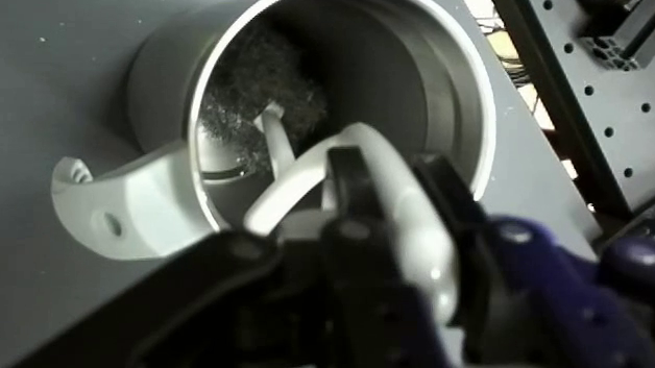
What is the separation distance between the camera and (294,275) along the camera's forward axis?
126 millimetres

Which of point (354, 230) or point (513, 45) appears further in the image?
point (513, 45)

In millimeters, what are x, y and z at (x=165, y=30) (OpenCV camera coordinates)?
(-85, -80, 390)

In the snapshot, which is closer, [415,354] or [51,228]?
[415,354]

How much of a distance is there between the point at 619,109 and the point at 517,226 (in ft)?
1.29

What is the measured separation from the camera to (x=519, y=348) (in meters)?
0.11

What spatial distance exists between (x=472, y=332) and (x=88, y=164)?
0.31 metres

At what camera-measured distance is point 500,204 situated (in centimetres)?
48.4

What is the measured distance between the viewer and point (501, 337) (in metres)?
0.12

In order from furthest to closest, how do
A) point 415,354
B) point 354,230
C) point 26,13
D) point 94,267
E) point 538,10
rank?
1. point 538,10
2. point 94,267
3. point 26,13
4. point 354,230
5. point 415,354

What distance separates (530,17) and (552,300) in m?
0.40

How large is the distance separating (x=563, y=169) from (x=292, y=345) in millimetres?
401

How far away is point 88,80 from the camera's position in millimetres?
399

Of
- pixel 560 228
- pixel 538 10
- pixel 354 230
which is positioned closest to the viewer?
pixel 354 230

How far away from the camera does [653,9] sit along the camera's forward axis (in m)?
0.46

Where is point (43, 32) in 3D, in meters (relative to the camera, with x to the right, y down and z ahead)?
(-0.150, -0.080, 0.388)

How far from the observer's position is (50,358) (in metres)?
0.09

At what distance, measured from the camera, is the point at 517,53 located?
49.7 cm

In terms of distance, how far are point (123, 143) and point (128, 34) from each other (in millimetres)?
59

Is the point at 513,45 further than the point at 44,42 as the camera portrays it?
Yes

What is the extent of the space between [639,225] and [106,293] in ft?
1.06

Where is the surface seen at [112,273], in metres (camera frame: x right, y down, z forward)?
(-0.119, 0.050, 0.420)

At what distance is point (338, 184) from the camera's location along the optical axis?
15.5 cm
